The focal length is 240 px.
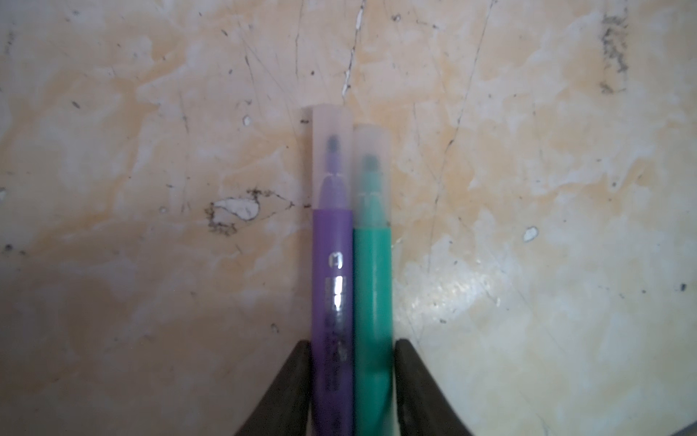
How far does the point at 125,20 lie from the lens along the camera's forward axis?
0.09 m

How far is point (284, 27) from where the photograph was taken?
100 mm

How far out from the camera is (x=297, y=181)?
0.10 metres

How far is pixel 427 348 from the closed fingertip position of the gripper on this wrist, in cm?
3.2

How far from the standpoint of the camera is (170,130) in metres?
0.09

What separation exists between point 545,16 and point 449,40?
4.9cm

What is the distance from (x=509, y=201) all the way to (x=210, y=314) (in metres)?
0.13

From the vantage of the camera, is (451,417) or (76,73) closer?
(451,417)

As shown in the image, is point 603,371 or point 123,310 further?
point 603,371

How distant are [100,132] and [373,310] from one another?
4.69 inches

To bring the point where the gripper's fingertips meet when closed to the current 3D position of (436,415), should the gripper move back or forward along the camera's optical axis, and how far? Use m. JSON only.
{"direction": "back", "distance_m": 0.034}

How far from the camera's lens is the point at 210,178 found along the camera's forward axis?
3.75 inches

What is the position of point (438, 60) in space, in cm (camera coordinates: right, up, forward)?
(3.8, 6.3, 10.7)

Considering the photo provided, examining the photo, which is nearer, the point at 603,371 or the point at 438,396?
the point at 438,396

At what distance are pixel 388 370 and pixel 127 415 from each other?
0.319 ft

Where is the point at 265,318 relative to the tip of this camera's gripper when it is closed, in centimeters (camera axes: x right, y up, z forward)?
(-3.4, 1.3, 0.1)

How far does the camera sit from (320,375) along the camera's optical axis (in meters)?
0.09

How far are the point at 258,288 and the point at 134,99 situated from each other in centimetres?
8.3

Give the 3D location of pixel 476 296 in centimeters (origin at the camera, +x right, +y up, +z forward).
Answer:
(5.4, -3.3, 10.6)

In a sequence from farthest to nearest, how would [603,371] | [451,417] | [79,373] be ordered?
1. [603,371]
2. [79,373]
3. [451,417]

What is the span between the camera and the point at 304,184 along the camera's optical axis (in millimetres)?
99

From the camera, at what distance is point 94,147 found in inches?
3.59

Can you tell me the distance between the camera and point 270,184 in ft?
0.32

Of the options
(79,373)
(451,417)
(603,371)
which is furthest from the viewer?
(603,371)

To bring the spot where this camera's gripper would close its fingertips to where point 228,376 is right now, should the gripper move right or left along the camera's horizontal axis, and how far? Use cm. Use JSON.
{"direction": "left", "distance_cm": 4.8}

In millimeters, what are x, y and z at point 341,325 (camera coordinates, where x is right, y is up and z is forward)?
(-4, -36, 87)

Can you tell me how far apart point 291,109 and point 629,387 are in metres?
0.19
